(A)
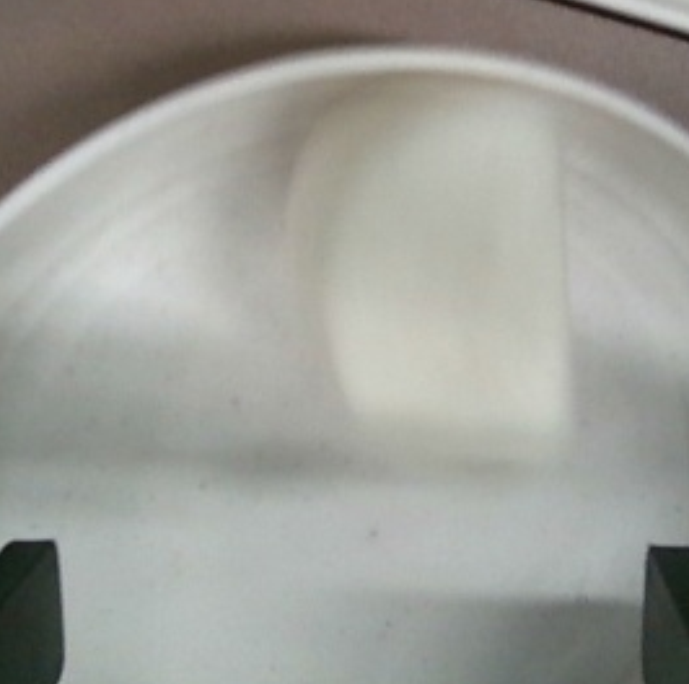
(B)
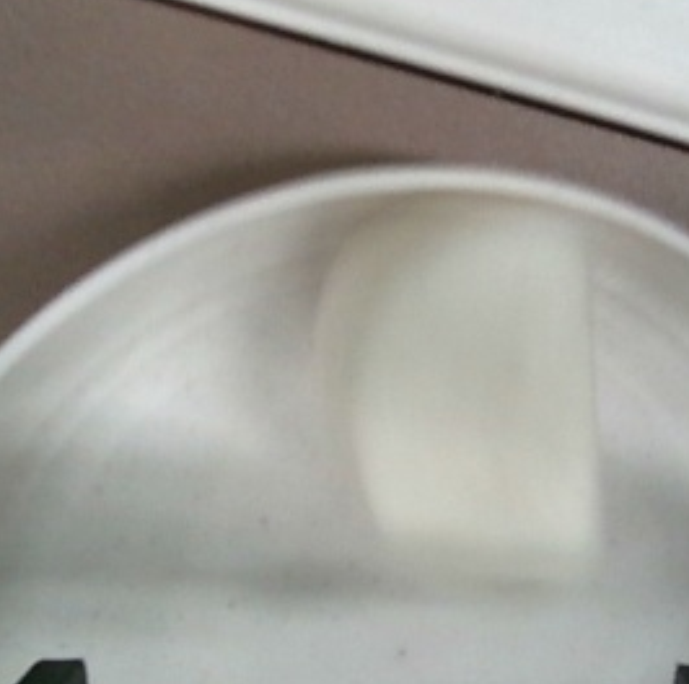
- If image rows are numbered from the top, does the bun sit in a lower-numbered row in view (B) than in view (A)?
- no
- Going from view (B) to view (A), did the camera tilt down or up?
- down
